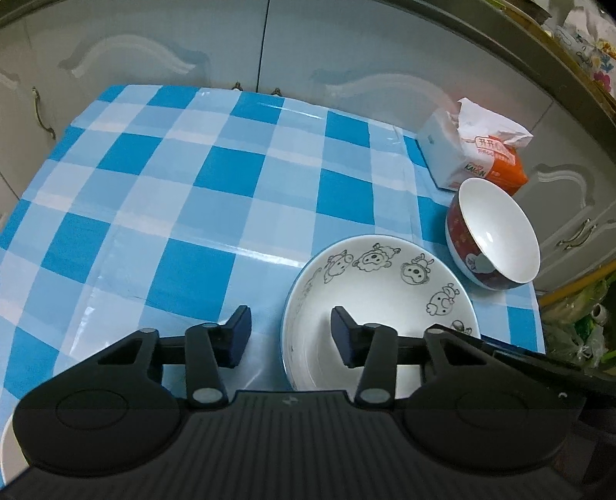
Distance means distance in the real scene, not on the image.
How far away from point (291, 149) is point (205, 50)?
6.96 inches

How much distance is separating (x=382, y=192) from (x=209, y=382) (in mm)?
254

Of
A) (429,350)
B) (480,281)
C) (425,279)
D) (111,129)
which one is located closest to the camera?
(429,350)

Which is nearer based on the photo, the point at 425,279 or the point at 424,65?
the point at 425,279

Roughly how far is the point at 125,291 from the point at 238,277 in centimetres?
8.6

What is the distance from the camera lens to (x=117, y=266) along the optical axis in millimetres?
187

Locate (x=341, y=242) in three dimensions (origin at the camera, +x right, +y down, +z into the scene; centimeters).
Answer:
(2.7, 0.1, 15.7)

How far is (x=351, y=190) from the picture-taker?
0.27 m

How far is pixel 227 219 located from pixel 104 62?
329mm

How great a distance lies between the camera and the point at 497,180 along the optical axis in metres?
0.27

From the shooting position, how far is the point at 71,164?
22.5 cm

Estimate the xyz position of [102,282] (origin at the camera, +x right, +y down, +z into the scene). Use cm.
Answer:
(-14.2, 3.0, 17.8)

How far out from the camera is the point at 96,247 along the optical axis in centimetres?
19.0

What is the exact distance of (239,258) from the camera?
21.1 cm

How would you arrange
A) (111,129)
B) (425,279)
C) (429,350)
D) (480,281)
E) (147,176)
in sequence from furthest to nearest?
(111,129), (147,176), (480,281), (425,279), (429,350)

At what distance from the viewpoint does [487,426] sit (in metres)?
0.04

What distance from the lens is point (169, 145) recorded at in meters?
0.26

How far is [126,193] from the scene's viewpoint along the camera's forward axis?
221 millimetres

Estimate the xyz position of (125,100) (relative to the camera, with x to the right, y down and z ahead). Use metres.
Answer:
(-0.215, -0.181, 0.287)

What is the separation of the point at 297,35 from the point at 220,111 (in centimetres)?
12.6

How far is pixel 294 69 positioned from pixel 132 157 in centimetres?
21.4

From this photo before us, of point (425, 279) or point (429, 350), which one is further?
point (425, 279)

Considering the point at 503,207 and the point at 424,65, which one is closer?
the point at 503,207
